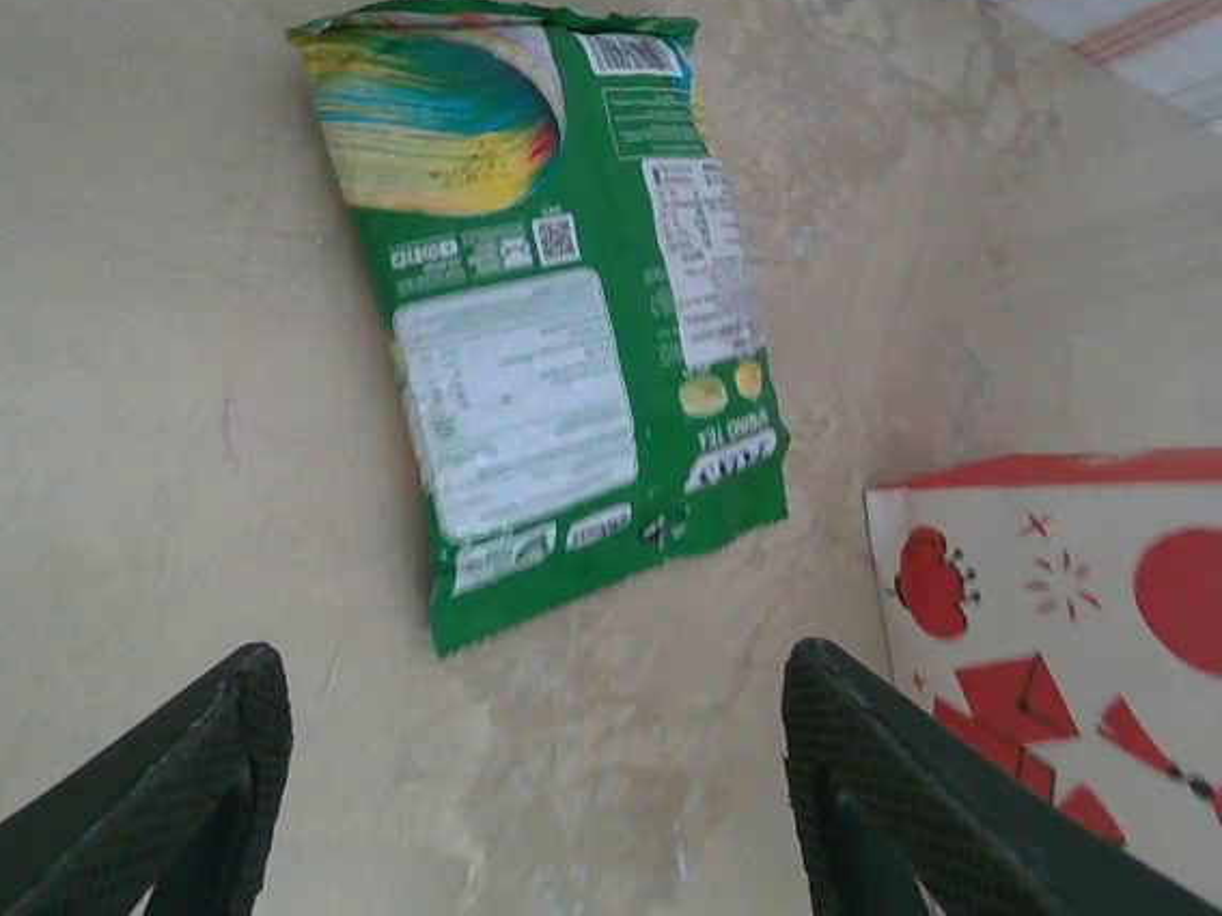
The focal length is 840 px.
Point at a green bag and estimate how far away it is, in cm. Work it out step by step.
Pixel: (535, 188)
Endpoints: (485, 1), (623, 578)
Size in pixels = sqrt((623 - 485)**2 + (578 - 1)**2) = 593 px
Actual size ~ 16.2 cm
Distance from the camera = focal length * actual size / size in pixels = 840 * 16.2 / 593 = 22.9 cm
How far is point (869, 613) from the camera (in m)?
0.305
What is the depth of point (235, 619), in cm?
19.2
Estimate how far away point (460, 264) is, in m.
0.205
